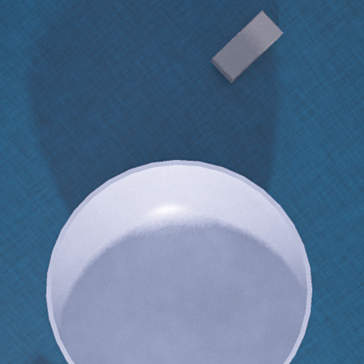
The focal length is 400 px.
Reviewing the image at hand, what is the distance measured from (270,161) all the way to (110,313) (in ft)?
0.55

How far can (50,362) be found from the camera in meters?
0.31

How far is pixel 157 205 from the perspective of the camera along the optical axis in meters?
0.30

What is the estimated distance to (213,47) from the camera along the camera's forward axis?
30.3 cm

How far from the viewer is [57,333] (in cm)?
24.9

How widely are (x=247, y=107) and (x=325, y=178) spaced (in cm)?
8.2

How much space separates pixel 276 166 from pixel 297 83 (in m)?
0.07

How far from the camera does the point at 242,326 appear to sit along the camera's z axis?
0.963 feet

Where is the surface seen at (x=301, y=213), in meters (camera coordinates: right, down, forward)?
(0.094, 0.024, 0.311)

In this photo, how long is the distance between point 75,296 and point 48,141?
0.389 feet

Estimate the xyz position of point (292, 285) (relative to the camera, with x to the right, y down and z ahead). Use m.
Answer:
(0.074, 0.069, 0.267)

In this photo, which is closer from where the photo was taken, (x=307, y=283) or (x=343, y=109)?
(x=307, y=283)

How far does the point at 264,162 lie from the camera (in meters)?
0.31

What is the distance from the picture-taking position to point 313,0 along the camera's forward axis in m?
0.30

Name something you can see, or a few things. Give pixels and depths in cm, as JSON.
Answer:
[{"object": "block", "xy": [246, 47], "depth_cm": 29.2}, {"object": "bowl", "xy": [178, 272], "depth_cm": 30.7}]

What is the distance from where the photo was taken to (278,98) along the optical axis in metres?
0.31
